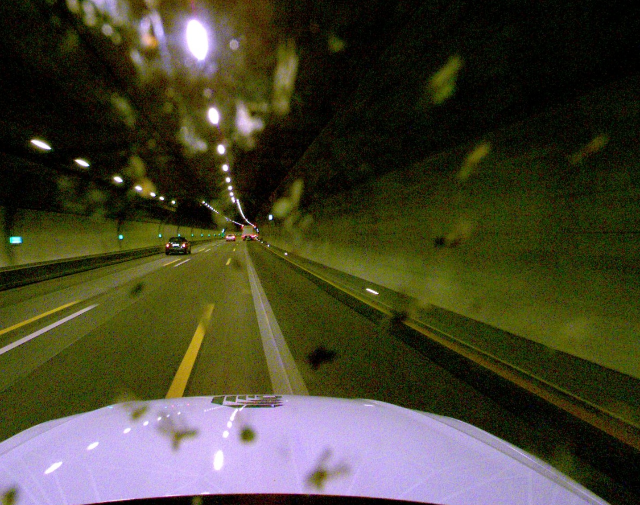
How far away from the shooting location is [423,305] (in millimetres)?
9030

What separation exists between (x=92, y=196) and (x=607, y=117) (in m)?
30.6

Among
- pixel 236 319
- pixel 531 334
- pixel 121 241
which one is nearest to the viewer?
pixel 531 334

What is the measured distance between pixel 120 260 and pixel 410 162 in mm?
18487

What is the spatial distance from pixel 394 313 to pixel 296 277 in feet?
23.9

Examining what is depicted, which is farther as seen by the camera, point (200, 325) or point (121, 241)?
point (121, 241)

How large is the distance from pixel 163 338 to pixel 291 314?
2685mm

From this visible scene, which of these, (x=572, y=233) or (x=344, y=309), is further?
(x=344, y=309)

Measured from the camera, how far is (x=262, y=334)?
6645mm

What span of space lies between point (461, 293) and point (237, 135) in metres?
10.4

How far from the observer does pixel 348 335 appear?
22.0ft

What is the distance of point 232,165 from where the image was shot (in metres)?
21.1

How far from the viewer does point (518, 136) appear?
21.8 feet

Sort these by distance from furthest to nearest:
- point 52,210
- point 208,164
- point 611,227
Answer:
point 52,210
point 208,164
point 611,227

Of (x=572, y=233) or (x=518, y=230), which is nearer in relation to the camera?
(x=572, y=233)

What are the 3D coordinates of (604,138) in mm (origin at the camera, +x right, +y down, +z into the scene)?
(3024, -1249, 5364)

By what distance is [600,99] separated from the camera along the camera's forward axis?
5.26m

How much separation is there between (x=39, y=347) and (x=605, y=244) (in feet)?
23.3

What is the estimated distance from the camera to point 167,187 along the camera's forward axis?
102 feet

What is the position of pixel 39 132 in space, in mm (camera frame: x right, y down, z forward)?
(-9486, -4005, 12965)

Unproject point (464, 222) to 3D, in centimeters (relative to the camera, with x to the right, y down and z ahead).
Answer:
(249, -55, 841)

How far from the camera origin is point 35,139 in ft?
44.9

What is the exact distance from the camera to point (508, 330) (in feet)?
21.9
